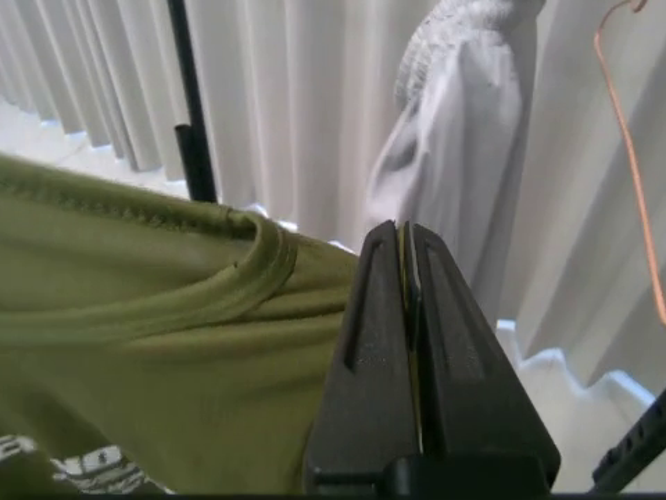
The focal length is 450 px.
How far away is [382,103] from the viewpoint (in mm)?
1166

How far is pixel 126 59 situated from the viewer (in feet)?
5.557

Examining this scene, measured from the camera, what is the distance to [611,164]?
903mm

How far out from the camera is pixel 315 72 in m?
1.236

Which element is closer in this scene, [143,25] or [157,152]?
[143,25]

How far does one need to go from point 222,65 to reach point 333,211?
0.573 metres

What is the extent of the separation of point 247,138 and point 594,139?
1094 millimetres

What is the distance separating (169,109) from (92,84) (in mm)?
511

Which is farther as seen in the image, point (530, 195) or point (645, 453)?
point (530, 195)

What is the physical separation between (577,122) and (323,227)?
86.0cm

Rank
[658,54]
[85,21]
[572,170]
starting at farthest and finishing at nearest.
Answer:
[85,21] → [572,170] → [658,54]

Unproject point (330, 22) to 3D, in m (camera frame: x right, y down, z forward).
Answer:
(-0.004, -0.576, 1.135)

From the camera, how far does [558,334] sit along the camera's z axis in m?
1.187

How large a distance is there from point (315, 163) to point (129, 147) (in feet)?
3.256

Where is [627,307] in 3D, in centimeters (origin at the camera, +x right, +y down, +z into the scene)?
(70.4, 13.8, 101.6)

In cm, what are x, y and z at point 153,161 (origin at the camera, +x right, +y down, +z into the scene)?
(-76.0, -37.4, 195.0)

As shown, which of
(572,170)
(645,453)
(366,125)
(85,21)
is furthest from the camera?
(85,21)

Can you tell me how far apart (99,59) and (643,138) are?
179.8 cm

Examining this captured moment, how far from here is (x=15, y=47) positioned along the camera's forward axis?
6.678ft

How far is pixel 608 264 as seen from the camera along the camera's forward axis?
1.016m

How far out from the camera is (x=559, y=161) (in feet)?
3.220

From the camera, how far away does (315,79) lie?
4.090 feet

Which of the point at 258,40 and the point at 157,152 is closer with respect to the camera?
the point at 258,40
